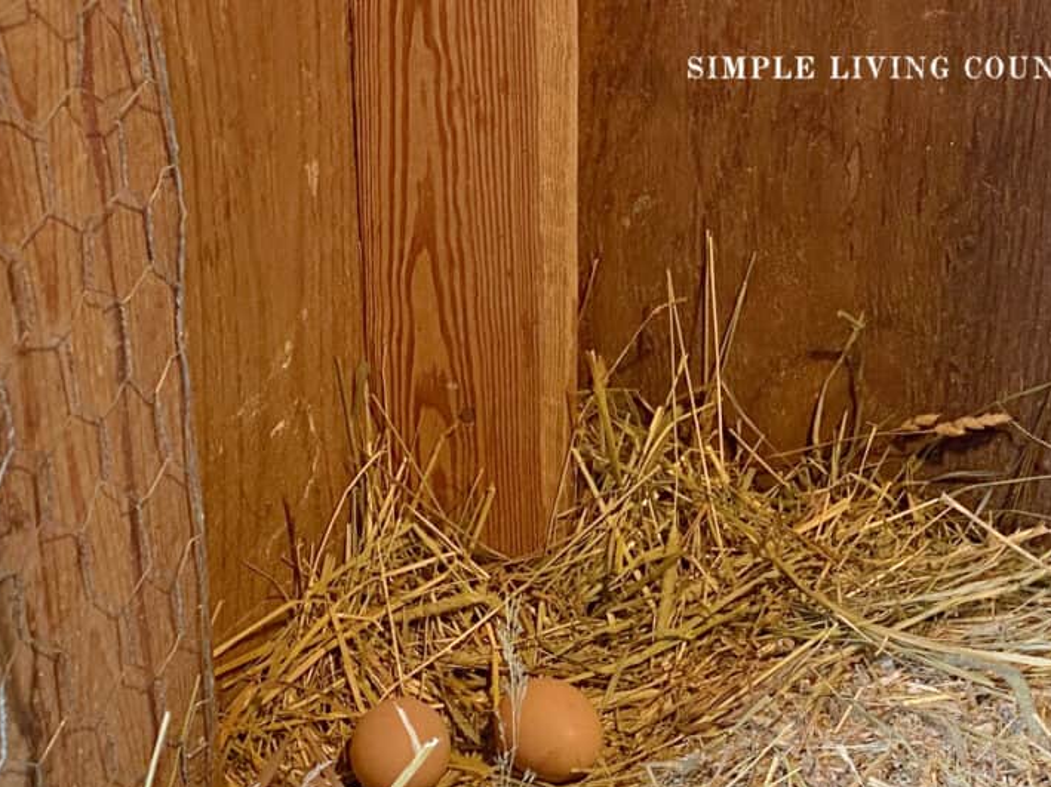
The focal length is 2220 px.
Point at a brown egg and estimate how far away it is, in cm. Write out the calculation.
Pixel: (550, 729)
Endpoints: (504, 695), (590, 766)
Span in pixels = √((590 − 504)² + (766 − 695)²) = 112 px
Real span ≈ 5.3 cm
Depth = focal length × real span / span in pixels = 2220 × 5.3 / 112 = 105.1 cm
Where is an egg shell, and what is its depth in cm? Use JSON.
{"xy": [399, 747], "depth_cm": 101.4}
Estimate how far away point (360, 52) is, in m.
1.10
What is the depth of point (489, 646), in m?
1.14
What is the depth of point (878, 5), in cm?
118.3
